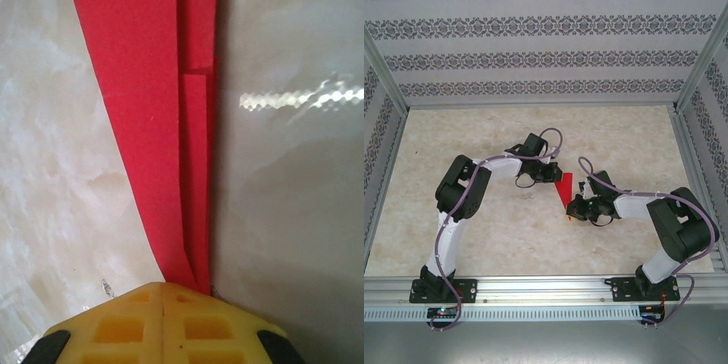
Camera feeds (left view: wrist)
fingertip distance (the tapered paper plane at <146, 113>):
5.7cm
